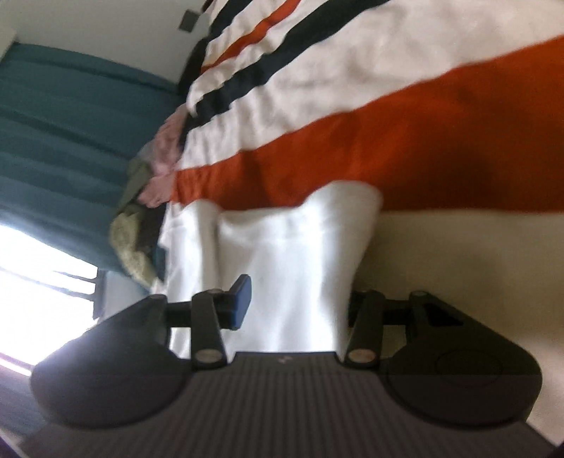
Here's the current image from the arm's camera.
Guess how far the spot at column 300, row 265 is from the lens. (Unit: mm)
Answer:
Approx. 195 mm.
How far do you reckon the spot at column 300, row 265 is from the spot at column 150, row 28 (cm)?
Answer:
Approx. 171.7 cm.
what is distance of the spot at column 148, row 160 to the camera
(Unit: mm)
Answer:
Approx. 1361 mm.
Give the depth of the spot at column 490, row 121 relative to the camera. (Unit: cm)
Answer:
Approx. 9.4 cm.
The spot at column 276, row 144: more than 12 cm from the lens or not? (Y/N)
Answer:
Y.
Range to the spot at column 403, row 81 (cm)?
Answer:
Approx. 14.8 cm.
